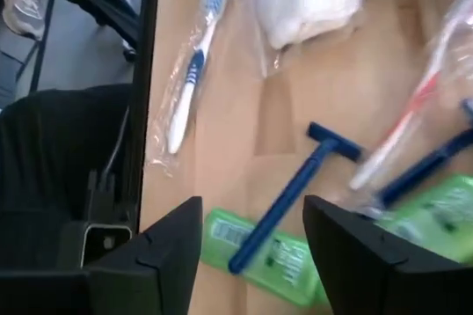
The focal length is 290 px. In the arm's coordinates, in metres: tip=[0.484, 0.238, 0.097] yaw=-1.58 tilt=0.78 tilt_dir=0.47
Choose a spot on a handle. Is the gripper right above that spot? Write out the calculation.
Handle: at (239, 261)
Going straight down, the gripper lands at: (303, 224)
Error right in the picture ≈ -0.033 m
Error up in the picture ≈ -0.021 m
Picture right, in the arm's axes = (cos(yaw), sin(yaw)) = (cos(-1.58), sin(-1.58)) = (-0.009, -1.000)
Picture up, in the arm's axes = (-sin(yaw), cos(yaw)) = (1.000, -0.009)
Move = error right · picture right + error up · picture up = -0.033 · (-0.009, -1.000) + (-0.021) · (1.000, -0.009) = (-0.021, 0.033) m
Target = tip + move = (0.484, 0.238) + (-0.021, 0.033) = (0.463, 0.271) m
Distance to move = √((-0.021)² + 0.033²) = 0.039 m
Lined up (within 0.02 m)? 0.039 ≥ 0.02, so no
